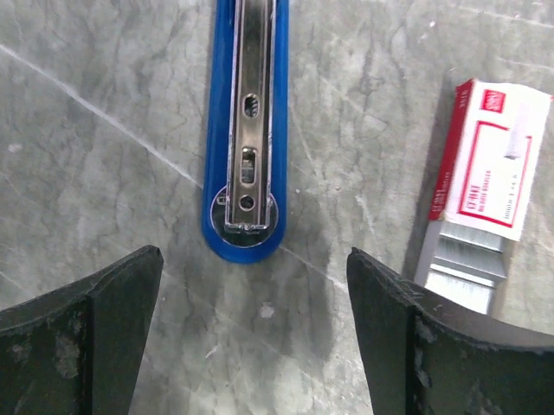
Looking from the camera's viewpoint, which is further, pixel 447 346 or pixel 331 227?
pixel 331 227

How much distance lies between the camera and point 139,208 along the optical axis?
0.534 feet

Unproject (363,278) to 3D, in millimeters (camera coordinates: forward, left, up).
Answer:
(121, -28, -23)

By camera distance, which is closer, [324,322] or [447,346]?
[447,346]

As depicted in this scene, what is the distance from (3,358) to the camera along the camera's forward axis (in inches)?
2.34

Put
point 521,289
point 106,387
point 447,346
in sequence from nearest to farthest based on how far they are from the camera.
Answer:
1. point 447,346
2. point 106,387
3. point 521,289

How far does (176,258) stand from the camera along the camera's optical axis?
0.534 ft

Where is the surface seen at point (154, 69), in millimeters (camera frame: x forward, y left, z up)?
(168, 56, 63)

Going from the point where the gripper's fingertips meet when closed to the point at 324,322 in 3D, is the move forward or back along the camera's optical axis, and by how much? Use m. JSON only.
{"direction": "forward", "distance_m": 0.020}

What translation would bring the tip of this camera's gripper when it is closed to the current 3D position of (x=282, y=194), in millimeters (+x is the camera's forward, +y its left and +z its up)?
(16, -12, 24)

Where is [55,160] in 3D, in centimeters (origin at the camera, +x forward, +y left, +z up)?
(16.0, 9.7, 2.1)

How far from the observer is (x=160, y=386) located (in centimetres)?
15.8

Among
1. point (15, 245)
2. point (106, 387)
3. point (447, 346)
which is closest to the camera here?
point (447, 346)

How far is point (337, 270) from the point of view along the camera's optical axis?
0.171 meters

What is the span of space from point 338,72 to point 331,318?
0.378 feet

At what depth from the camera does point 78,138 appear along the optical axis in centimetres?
16.2

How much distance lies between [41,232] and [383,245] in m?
0.152

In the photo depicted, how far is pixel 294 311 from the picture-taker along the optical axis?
0.549ft

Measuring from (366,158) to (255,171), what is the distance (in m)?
0.063

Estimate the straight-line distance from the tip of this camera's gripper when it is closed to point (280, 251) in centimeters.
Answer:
2.3

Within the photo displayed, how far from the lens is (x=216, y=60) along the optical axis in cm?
16.4

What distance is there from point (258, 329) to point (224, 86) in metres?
0.107

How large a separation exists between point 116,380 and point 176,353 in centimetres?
5.7

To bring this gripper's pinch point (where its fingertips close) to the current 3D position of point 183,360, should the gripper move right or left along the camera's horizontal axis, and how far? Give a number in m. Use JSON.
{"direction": "left", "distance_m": 0.031}

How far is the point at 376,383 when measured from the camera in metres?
0.109

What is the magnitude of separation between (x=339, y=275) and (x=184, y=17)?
13.9 centimetres
